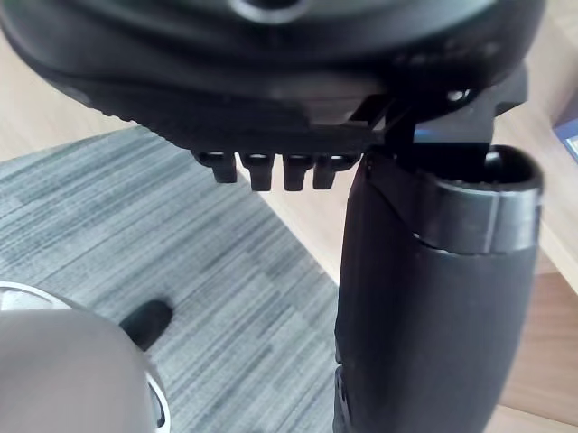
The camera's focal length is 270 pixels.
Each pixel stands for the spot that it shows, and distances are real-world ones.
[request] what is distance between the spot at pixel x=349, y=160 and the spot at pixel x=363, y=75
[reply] about 7.7 centimeters
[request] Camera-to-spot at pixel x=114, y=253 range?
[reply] about 52.3 centimeters
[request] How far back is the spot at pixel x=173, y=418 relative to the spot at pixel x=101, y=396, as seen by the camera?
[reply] about 36.2 centimeters
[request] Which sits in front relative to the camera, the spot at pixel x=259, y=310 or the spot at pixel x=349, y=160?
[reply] the spot at pixel x=349, y=160
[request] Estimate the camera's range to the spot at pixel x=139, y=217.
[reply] about 55.4 centimeters
